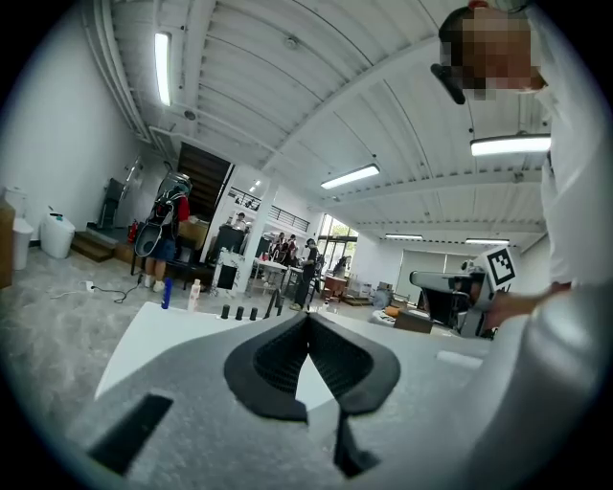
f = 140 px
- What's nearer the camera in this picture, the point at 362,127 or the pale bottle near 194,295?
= pale bottle near 194,295
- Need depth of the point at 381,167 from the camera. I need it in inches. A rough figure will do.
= 85
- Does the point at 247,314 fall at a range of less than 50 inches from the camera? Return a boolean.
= false
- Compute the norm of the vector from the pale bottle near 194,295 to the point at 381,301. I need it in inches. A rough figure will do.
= 240
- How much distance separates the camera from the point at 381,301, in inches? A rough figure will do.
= 201
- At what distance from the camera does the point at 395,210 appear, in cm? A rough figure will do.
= 341
